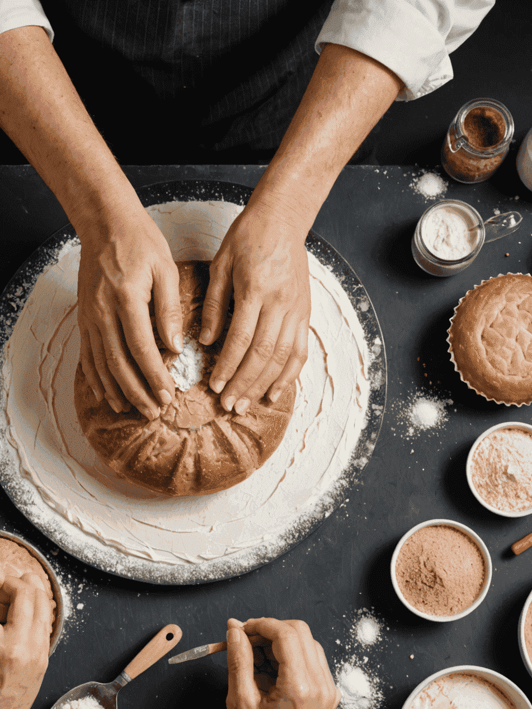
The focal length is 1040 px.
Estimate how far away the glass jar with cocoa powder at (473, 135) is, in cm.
103.6
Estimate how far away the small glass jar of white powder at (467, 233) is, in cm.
102.6
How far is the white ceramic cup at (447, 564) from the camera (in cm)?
100.2
